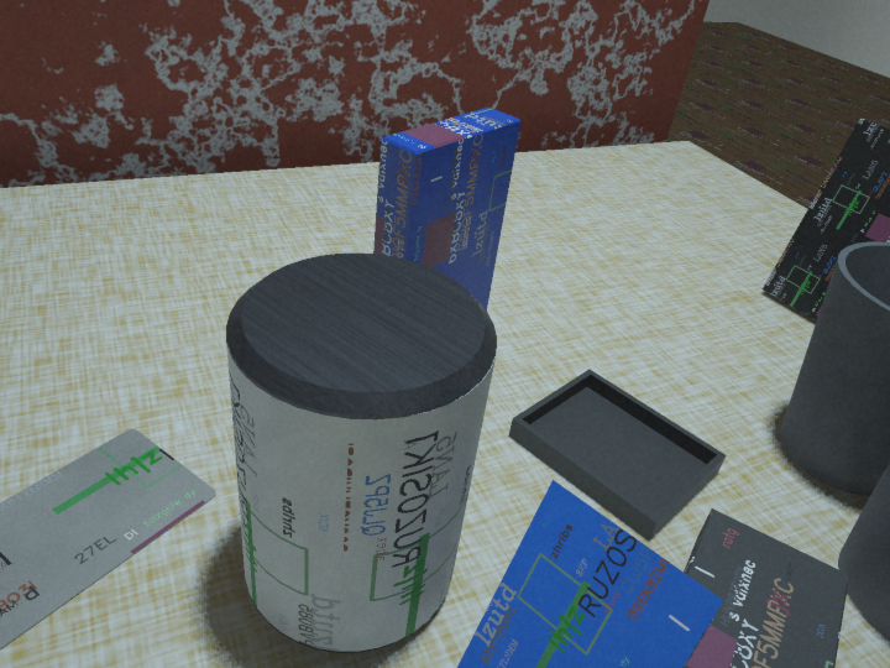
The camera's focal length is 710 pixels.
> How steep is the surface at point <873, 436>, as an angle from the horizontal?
Approximately 83 degrees.
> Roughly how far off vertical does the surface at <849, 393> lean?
Approximately 7 degrees.
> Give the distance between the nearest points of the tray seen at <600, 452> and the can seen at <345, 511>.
Approximately 5.9 cm.
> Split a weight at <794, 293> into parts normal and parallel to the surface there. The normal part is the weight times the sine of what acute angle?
Approximately 14 degrees.
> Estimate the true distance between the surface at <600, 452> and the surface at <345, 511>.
Approximately 16.1 cm.
